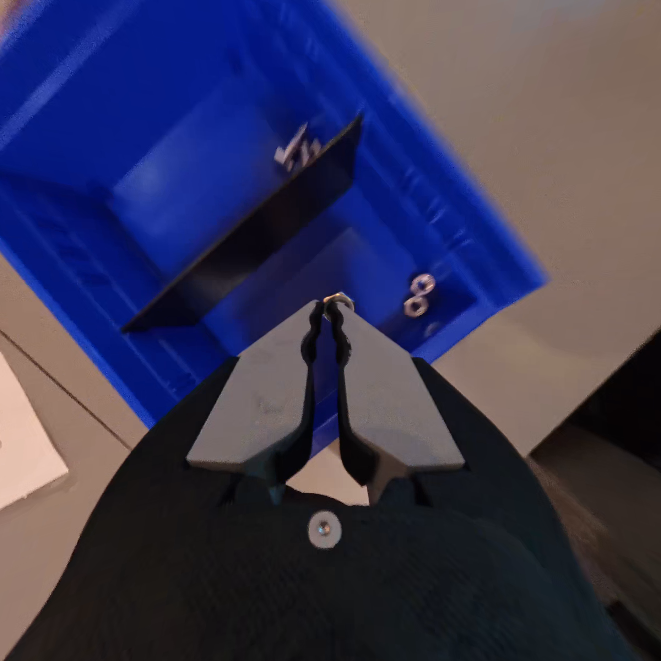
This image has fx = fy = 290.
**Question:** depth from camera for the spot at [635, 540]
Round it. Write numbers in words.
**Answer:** thirty-seven centimetres

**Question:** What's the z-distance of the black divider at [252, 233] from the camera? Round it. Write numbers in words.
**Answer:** nineteen centimetres

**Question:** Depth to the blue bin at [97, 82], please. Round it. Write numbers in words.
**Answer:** nineteen centimetres

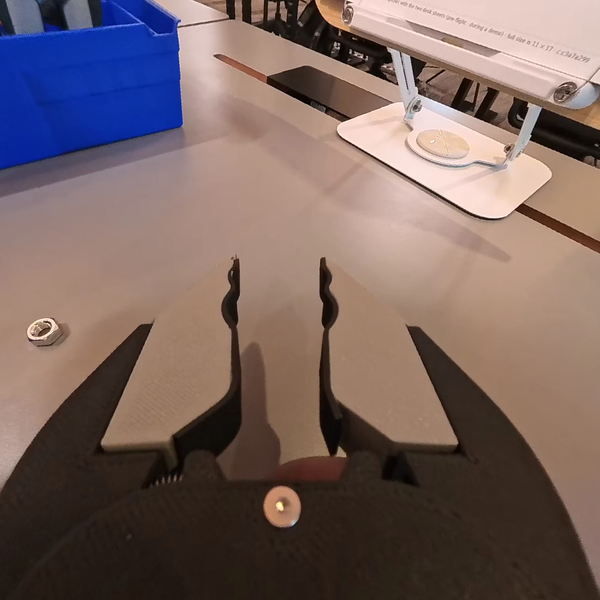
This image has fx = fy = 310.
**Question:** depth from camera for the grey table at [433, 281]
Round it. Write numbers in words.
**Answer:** twenty-seven centimetres

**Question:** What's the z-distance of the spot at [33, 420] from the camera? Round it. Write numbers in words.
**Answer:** seventeen centimetres

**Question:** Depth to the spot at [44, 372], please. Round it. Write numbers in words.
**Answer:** eighteen centimetres

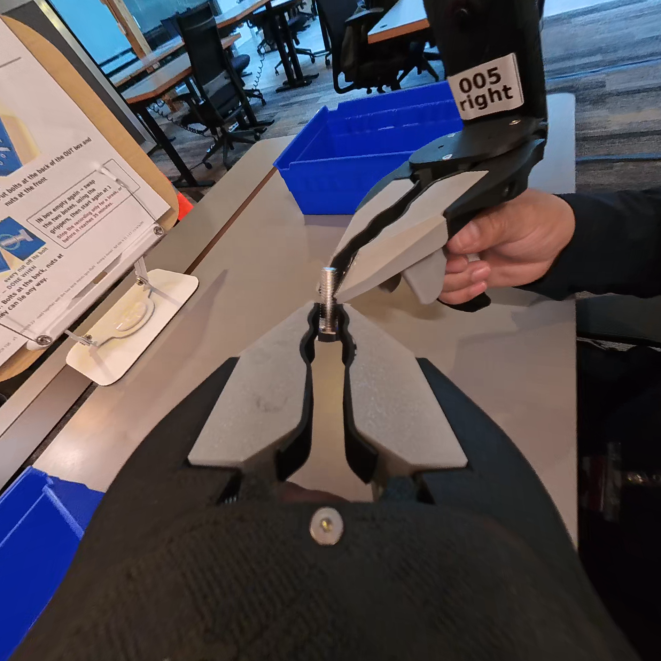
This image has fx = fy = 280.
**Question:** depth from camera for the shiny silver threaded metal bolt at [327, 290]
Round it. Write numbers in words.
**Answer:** fourteen centimetres

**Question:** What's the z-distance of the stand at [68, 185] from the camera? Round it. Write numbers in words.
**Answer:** thirty-three centimetres

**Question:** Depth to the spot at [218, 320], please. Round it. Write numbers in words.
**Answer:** forty-three centimetres

